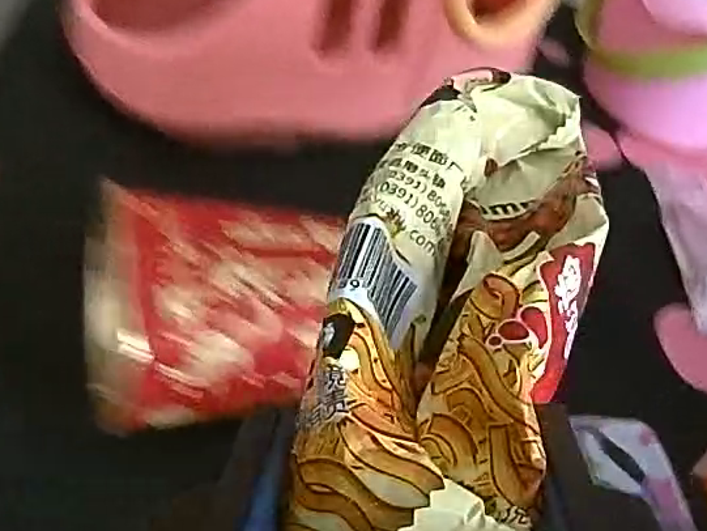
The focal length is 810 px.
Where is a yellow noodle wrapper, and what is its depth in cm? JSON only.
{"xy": [454, 359], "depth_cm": 12.3}
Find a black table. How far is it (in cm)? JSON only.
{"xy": [35, 502], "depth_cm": 19.3}
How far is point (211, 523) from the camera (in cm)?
8.7
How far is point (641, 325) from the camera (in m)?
0.308
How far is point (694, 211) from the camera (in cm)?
36.0
